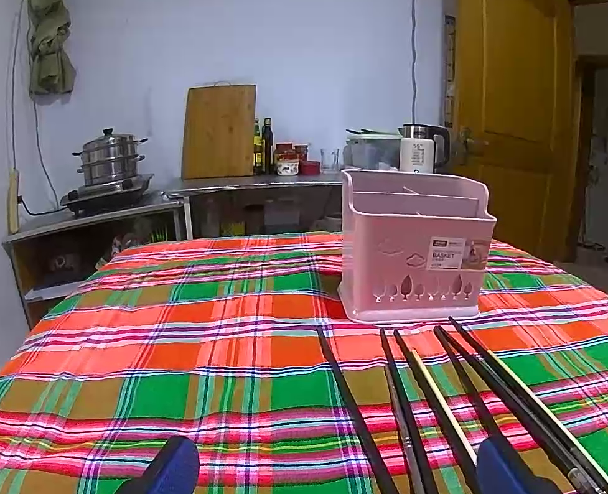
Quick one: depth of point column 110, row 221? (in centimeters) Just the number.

137.6

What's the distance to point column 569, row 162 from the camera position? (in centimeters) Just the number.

179.0

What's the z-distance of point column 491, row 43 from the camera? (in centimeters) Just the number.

150.4

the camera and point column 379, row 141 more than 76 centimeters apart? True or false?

true

